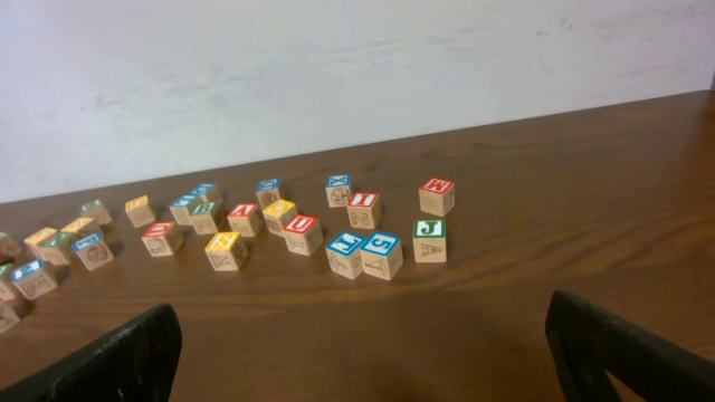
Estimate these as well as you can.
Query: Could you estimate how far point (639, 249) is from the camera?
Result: Around 12.5 in.
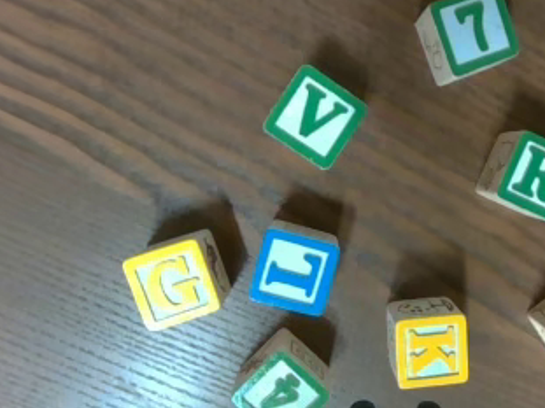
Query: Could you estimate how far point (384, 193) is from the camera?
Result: Around 10.0 in.
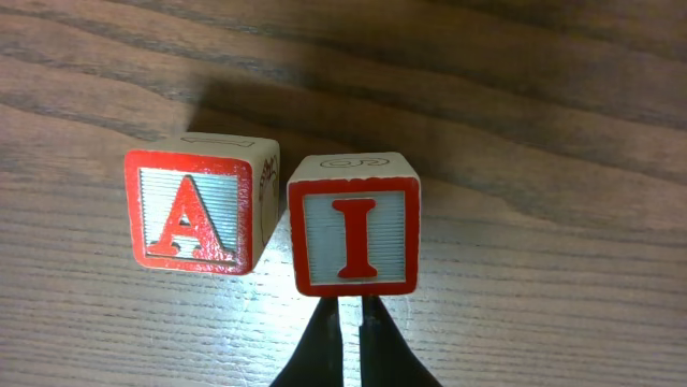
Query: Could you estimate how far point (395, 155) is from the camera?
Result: Around 3.9 in.
